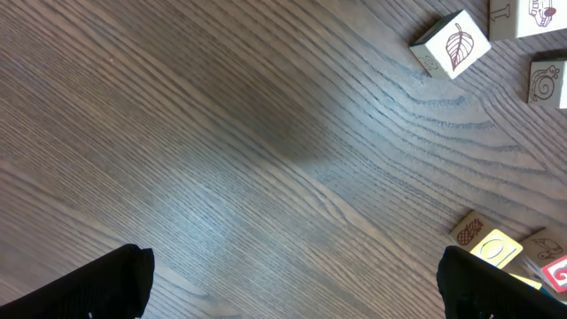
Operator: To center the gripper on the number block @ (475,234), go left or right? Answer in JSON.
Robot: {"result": "right"}
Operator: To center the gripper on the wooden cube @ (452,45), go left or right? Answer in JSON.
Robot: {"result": "right"}
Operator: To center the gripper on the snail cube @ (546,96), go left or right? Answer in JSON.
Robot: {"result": "right"}
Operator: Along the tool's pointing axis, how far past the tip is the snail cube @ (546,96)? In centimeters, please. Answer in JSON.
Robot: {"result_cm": 12.4}
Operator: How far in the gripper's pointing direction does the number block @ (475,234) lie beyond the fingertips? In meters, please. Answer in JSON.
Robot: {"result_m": 0.106}
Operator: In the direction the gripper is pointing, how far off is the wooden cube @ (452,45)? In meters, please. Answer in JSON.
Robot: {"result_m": 0.120}
